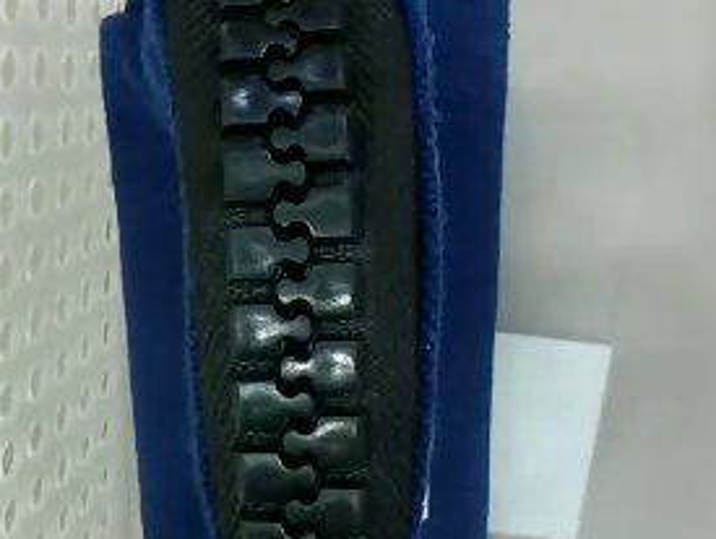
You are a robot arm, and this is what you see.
Question: Find the distance between the surface at (680,345) and the camera. Give it in cm. Reply in plain English.
Answer: Approximately 21.4 cm.

Question: Please tell me the depth of the surface at (529,66) as seen from the camera. Give it in cm. Reply in plain English.
Answer: About 20.4 cm from the camera.

Question: Can you tell how far the surface at (11,415) is from the camera? Give it in cm. Reply in plain English.
Answer: Depth: 16.7 cm.

